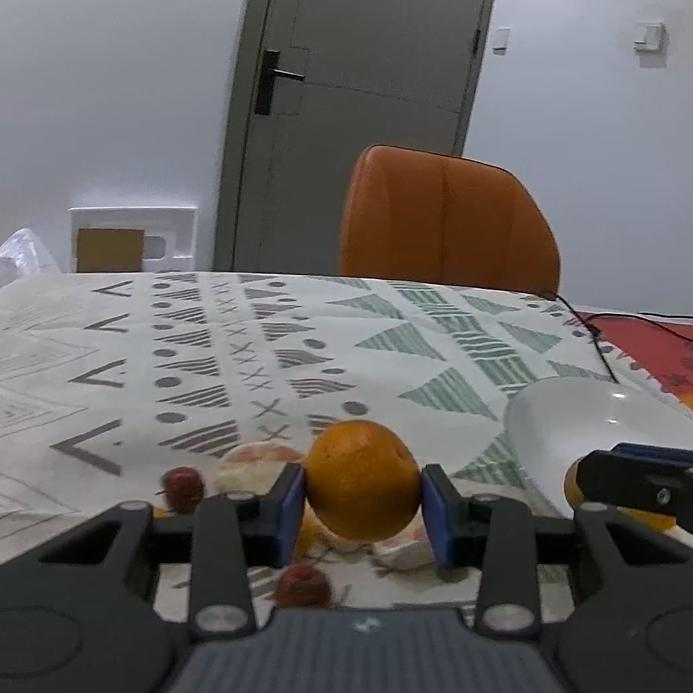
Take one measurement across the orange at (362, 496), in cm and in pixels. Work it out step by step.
Real size ≈ 3.7 cm
Edges: (362, 420), (362, 541)
Size in pixels = 541 − 420 = 121 px
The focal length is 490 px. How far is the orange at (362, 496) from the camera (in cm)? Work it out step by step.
Distance from the camera = focal length × real size ÷ size in pixels = 490 × 3.7 ÷ 121 = 15.0 cm
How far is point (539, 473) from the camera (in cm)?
28.2
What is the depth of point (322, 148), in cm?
160.5
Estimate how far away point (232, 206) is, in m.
1.60
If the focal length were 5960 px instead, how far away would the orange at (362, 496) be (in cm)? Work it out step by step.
Distance from the camera = focal length × real size ÷ size in pixels = 5960 × 3.7 ÷ 121 = 182.2 cm
